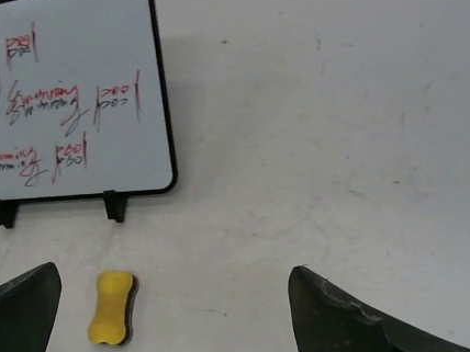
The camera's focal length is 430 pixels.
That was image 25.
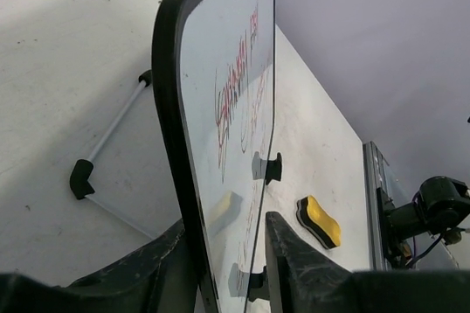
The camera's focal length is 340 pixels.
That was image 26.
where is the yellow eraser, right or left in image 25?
Left.

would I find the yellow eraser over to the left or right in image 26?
Right.

